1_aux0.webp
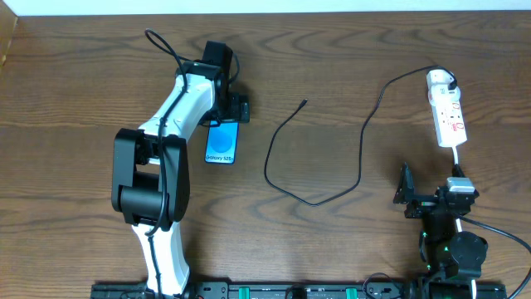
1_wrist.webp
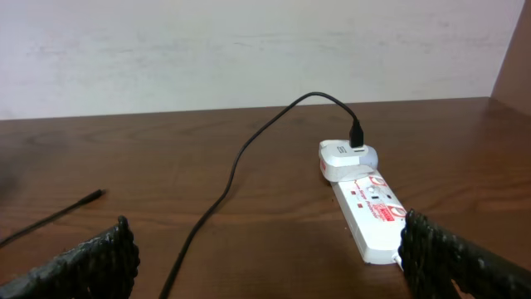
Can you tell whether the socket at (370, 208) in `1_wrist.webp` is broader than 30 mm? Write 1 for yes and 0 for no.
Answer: 1
